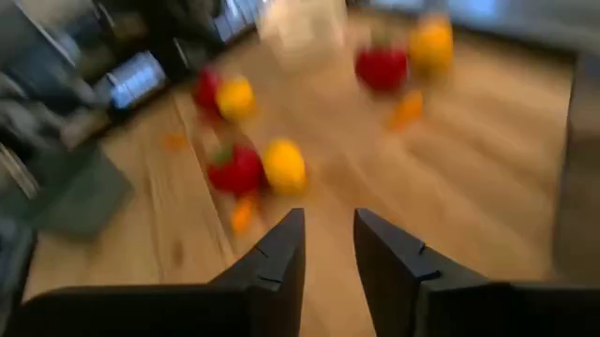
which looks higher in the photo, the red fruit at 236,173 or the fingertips The red fruit at 236,173 is higher in the photo.
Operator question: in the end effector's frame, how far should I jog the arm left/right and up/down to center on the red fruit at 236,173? It's 89mm to the left and 69mm down.
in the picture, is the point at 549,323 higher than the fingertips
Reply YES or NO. NO.
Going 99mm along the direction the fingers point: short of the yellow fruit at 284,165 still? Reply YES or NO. YES
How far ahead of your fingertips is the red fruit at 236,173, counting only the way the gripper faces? It's 224mm.
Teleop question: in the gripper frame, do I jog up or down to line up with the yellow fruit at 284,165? Go down.
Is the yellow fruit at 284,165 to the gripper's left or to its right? Hmm, left.
